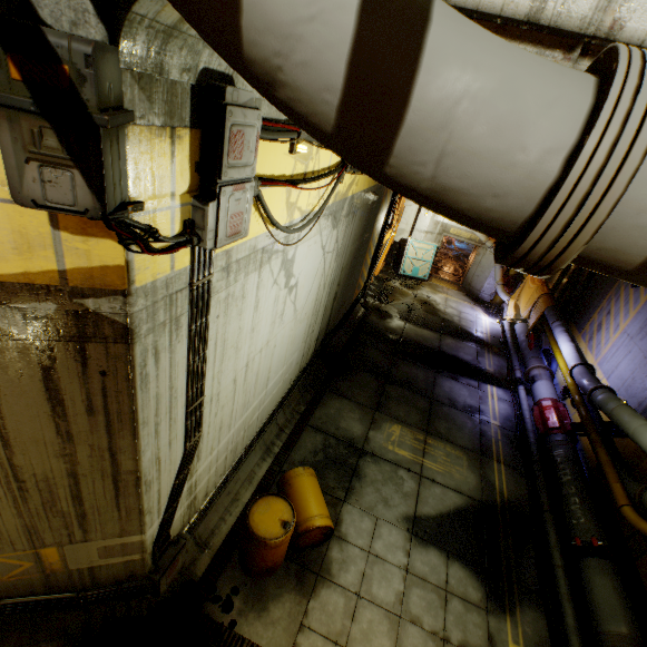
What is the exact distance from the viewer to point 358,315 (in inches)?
564

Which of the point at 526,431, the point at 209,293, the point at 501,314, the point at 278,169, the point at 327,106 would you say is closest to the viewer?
the point at 327,106

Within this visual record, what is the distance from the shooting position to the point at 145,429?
3.52 metres

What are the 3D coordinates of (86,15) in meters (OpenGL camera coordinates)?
(-1.18, 1.54, -1.81)

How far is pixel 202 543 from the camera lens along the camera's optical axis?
20.3ft

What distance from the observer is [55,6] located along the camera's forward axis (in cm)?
177

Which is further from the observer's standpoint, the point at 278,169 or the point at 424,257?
the point at 424,257

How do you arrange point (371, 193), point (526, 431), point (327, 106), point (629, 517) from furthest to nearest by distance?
point (526, 431) > point (371, 193) > point (629, 517) > point (327, 106)

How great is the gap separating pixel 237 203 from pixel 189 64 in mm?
1047

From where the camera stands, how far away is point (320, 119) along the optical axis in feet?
3.46

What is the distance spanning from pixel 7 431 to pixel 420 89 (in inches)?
154

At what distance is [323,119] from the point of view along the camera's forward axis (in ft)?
3.45

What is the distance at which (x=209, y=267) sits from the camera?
3460 mm

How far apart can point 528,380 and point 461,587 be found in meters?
8.21

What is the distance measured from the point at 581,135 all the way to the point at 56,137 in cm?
219

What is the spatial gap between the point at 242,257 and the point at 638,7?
3.52 m

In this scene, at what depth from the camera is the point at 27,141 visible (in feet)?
5.80

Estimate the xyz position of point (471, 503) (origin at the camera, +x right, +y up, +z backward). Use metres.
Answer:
(3.40, -4.12, -8.07)

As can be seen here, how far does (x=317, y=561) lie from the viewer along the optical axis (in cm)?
641

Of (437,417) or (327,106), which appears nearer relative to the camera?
(327,106)

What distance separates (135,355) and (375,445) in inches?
282

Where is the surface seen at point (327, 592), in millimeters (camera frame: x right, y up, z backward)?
(85, -4527, -6032)

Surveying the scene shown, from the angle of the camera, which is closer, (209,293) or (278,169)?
(209,293)
